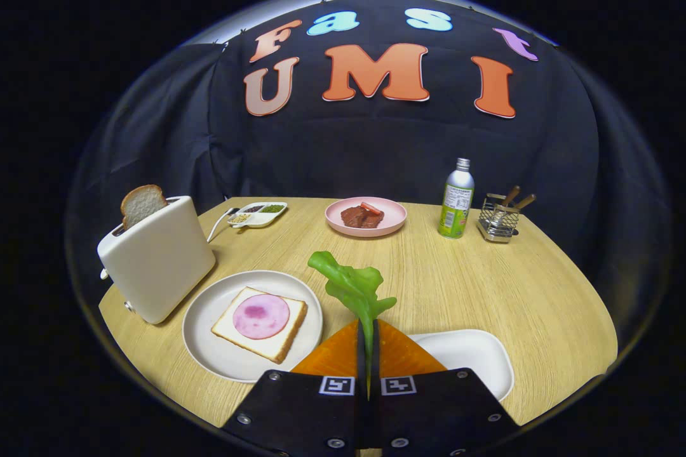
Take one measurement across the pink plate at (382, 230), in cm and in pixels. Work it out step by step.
Real size ≈ 21.4 cm
Opposite edges: (326, 217), (406, 217)
Apparent size = 406 - 326 = 80 px
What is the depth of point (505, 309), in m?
0.256
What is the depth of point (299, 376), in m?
0.064
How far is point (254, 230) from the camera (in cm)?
49.0
